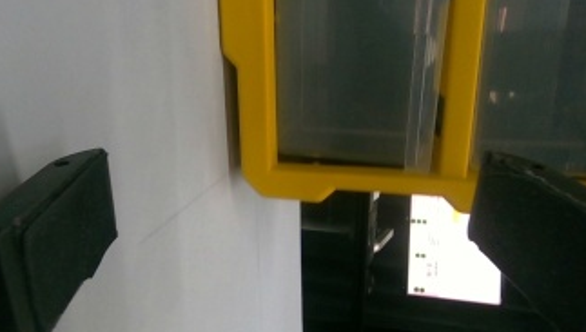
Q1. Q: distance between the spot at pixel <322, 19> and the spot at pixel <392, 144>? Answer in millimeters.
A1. 71 millimeters

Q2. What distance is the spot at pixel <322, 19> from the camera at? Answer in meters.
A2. 0.19 meters

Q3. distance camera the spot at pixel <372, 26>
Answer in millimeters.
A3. 189 millimeters

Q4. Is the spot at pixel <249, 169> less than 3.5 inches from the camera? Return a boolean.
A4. False

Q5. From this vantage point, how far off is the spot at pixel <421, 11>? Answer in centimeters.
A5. 17 centimeters

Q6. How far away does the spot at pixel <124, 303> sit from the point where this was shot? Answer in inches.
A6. 5 inches

